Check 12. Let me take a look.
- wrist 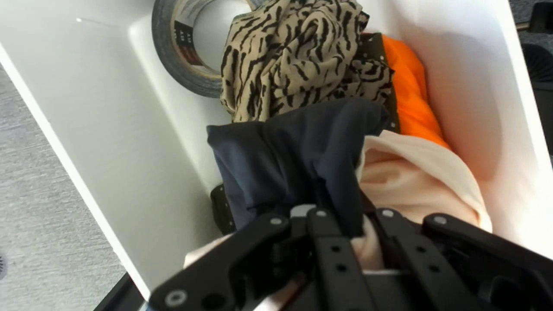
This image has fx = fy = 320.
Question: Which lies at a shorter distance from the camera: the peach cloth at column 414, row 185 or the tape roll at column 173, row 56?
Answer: peach cloth

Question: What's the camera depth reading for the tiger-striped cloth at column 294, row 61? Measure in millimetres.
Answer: 286

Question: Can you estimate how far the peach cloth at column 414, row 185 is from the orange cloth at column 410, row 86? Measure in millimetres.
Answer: 191

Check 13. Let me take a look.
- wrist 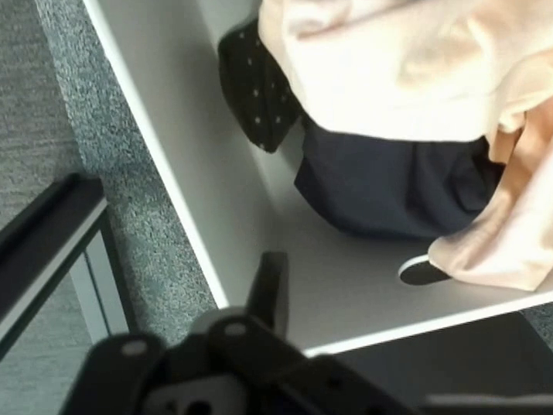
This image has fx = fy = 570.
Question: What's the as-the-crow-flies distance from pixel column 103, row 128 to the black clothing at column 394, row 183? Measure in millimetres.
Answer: 934

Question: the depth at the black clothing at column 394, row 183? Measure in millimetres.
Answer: 291

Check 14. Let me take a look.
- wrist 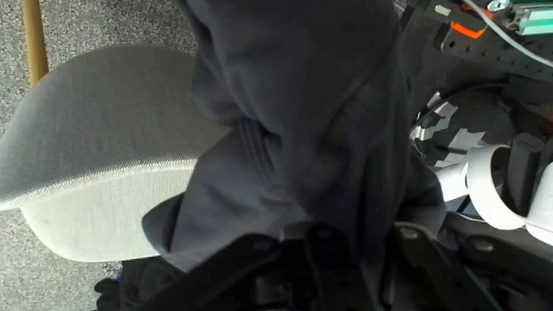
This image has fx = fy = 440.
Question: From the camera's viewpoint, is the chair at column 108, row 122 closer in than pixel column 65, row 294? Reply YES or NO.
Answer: YES

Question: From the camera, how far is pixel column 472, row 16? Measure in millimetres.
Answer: 455

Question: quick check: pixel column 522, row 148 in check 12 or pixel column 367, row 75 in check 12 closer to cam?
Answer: pixel column 522, row 148 in check 12

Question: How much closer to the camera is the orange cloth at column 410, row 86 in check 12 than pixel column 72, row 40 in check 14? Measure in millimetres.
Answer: 810

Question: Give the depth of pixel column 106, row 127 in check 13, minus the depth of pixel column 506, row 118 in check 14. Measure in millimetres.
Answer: 536

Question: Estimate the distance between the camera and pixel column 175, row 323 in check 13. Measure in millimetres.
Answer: 1329

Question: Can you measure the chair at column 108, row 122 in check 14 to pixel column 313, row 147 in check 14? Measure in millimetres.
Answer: 445

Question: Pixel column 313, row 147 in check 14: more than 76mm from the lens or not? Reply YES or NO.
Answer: YES

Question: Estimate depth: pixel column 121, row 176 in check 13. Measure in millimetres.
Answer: 1170

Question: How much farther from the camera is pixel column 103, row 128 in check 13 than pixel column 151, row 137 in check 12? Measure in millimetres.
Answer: 801

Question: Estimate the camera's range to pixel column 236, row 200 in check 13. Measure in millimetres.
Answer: 363

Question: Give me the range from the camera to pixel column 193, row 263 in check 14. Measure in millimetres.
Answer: 179

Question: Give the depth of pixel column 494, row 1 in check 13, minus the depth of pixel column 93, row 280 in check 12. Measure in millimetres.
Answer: -1048

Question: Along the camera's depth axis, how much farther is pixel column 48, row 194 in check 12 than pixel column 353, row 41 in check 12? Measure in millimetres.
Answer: 900

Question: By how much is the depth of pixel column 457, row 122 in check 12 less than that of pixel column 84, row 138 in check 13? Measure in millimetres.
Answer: 848

